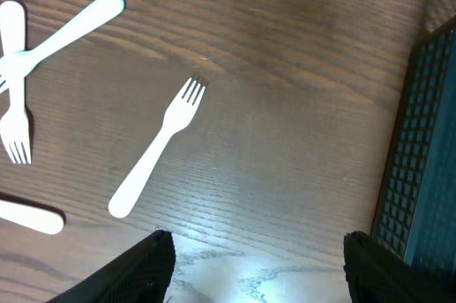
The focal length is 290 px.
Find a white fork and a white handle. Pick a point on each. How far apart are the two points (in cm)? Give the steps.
White fork: at (181, 110), depth ≈ 29.1 cm
White handle: at (126, 195), depth ≈ 29.4 cm
Offset in the image plane ≈ 10.5 cm
Depth offset = 29.4 - 29.1 = 0.3 cm
Total distance = sqrt(offset in the image plane^2 + depth offset^2) = sqrt(10.5^2 + 0.3^2) = 10.5 cm
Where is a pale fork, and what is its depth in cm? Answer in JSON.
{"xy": [15, 65], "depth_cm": 27.6}
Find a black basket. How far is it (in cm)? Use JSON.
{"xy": [453, 224], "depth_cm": 30.8}
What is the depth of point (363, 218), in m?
0.310
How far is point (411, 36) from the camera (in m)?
0.302
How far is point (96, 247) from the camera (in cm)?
29.8
